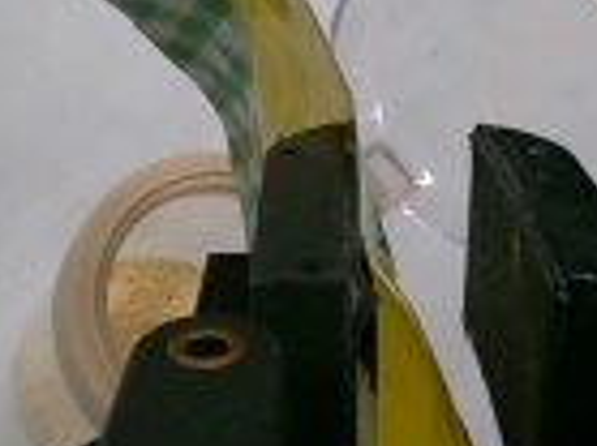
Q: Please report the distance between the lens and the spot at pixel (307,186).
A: ~0.099 meters
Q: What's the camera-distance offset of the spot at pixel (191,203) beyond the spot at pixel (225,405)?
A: ~0.179 meters
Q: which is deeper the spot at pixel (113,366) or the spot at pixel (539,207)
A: The spot at pixel (113,366)
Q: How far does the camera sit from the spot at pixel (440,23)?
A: ~0.208 meters
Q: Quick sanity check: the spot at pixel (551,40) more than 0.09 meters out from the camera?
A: Yes
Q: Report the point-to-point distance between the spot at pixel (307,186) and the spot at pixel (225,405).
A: ~0.035 meters
